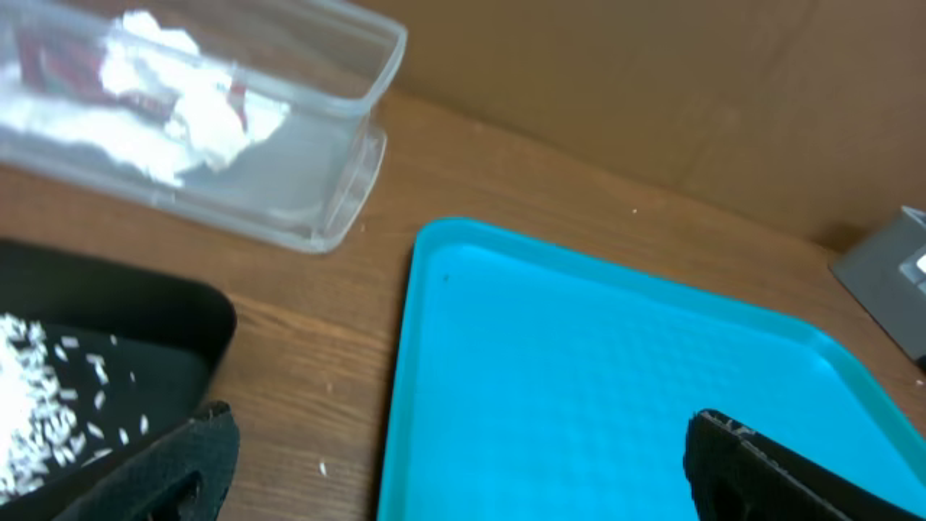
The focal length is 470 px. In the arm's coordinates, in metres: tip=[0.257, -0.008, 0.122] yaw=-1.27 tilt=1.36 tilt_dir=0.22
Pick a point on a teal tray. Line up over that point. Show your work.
Teal tray: at (567, 353)
Going straight down, the gripper lands: below the image
Gap right in the image ≈ 0.119 m
Gap up in the image ≈ 0.155 m
Image right, in the arm's axes = (cos(yaw), sin(yaw)) = (cos(-1.27), sin(-1.27)) = (0.296, -0.955)
Image up, in the arm's axes = (-sin(yaw), cos(yaw)) = (0.955, 0.296)
Move = gap right × image right + gap up × image up = 0.119 × (0.296, -0.955) + 0.155 × (0.955, 0.296) = (0.183, -0.068) m
Target = tip + move = (0.257, -0.008) + (0.183, -0.068) = (0.440, -0.076) m
Length of the move = √(0.183² + (-0.068)²) = 0.195 m
Lined up to begin with (within 0.02 m)? 0.195 ≥ 0.02, so no
